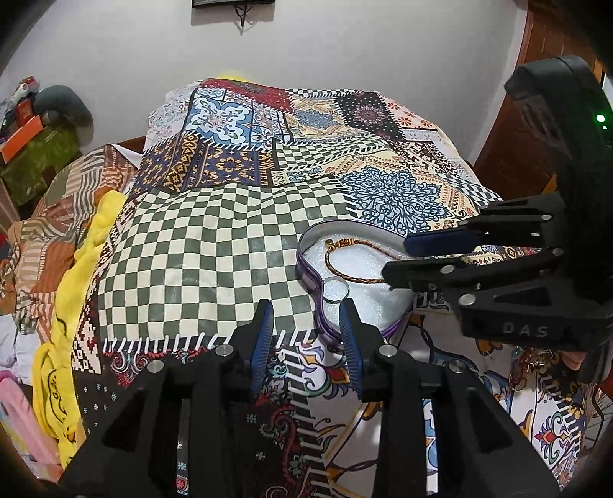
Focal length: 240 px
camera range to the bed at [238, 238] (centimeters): 20.7
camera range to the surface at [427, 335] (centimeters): 14.9
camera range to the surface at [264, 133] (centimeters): 39.4
